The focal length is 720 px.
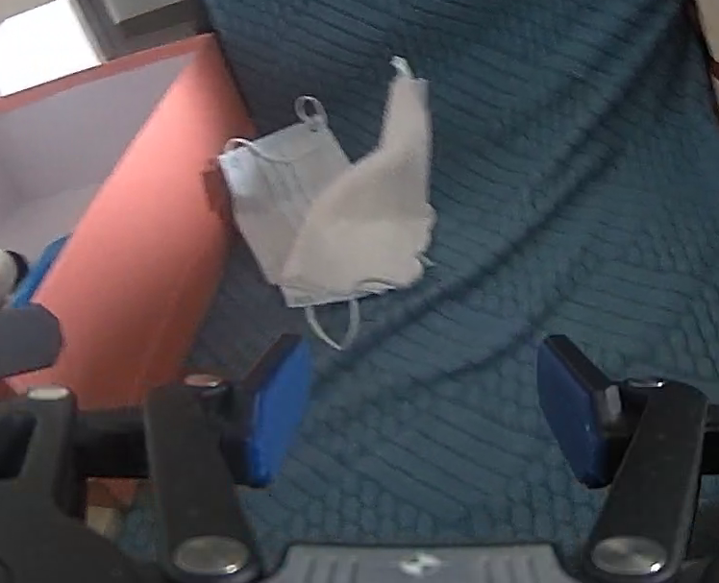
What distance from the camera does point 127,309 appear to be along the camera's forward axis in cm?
40.6

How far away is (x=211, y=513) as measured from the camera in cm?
6.8

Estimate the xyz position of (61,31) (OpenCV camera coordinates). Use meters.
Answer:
(-0.497, -0.407, 1.046)

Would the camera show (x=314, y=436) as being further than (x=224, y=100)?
No

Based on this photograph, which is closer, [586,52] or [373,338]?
[373,338]

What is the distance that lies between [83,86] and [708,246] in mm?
519

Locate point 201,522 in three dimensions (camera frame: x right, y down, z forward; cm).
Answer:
(-1.5, 2.3, 6.6)

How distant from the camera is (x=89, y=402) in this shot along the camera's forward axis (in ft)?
1.202

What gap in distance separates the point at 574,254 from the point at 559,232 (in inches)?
0.93

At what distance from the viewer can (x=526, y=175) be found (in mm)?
466

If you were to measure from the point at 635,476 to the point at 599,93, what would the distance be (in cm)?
43.9

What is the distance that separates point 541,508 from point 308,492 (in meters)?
0.118

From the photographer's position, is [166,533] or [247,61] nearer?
[166,533]

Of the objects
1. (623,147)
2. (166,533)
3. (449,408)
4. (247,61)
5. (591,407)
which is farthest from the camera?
(247,61)

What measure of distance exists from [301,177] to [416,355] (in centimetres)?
19.1

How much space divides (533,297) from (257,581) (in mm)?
356

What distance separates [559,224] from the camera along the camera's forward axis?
432 mm

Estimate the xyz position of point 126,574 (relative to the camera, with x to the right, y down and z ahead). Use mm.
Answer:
(-21, 26, 58)

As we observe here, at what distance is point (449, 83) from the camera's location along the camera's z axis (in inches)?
20.44

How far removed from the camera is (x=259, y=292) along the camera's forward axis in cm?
47.9

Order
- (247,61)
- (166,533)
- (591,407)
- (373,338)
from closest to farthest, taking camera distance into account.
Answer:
(166,533) → (591,407) → (373,338) → (247,61)

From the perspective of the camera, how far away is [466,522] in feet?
1.036

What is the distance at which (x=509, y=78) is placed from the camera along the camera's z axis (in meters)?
0.495
